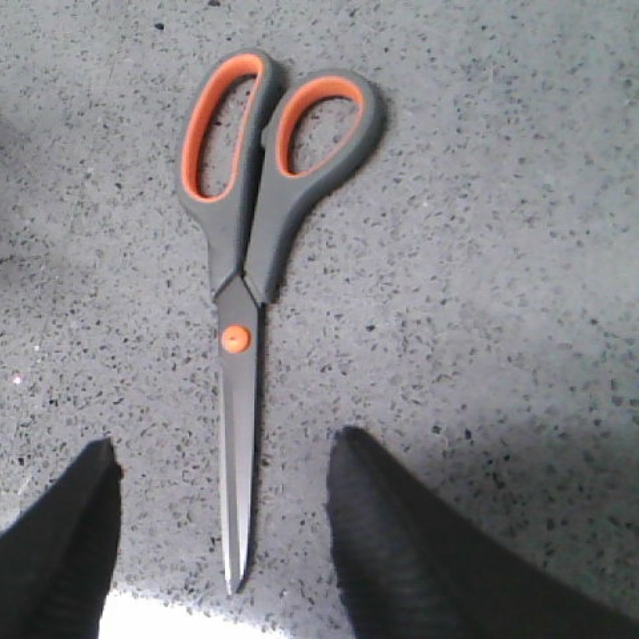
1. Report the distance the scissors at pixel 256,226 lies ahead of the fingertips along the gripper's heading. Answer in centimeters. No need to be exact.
13 cm
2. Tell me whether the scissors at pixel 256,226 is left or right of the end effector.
right
